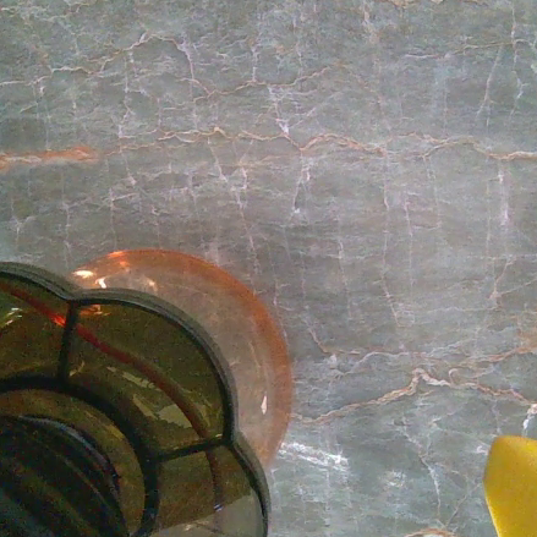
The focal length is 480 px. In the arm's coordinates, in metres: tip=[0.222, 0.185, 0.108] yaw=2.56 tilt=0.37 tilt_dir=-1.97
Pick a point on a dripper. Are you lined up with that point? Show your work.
Dripper: at (60, 407)
Spot straight below the gripper: (290, 347)
Error right in the image ~ -0.045 m
Error up in the image ~ 0.007 m (measured parallel to the ground, though from here the point appears below the landing spot)
Image right, in the arm's axes = (cos(yaw), sin(yaw)) = (cos(2.56), sin(2.56)) = (-0.836, 0.549)
Image up, in the arm's axes = (-sin(yaw), cos(yaw)) = (-0.549, -0.836)
Move = error right * image right + error up * image up = -0.045 * (-0.836, 0.549) + 0.007 * (-0.549, -0.836) = (0.034, -0.031) m
Target = tip + move = (0.222, 0.185) + (0.034, -0.031) = (0.256, 0.154) m
Length of the move = sqrt(0.034**2 + (-0.031)**2) = 0.046 m
Lined up (within 0.02 m)? 0.046 >= 0.02, so no
